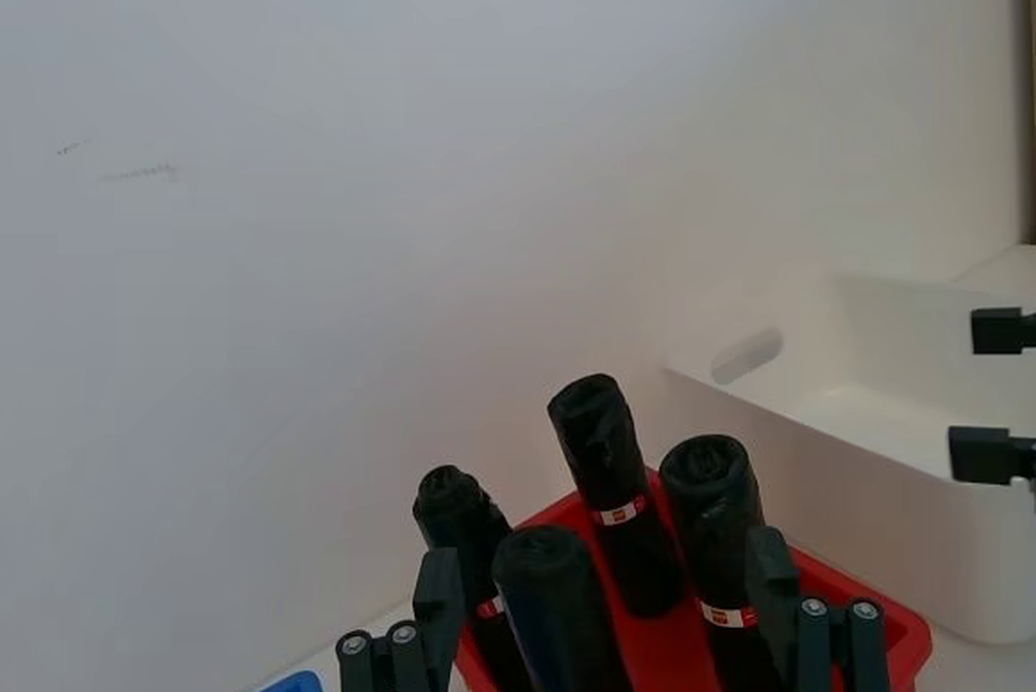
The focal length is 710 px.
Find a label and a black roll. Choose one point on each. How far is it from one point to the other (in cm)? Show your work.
Label: at (613, 517), depth ≈ 41.4 cm
Black roll: at (590, 412), depth ≈ 39.0 cm
Gap across the image ≈ 6.6 cm
Depth gap = 41.4 - 39.0 = 2.4 cm
Straight-line distance = sqrt(gap across the image^2 + depth gap^2) = sqrt(6.6^2 + 2.4^2) = 7.0 cm
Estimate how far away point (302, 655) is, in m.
0.51
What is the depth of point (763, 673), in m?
0.33
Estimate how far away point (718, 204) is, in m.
0.61
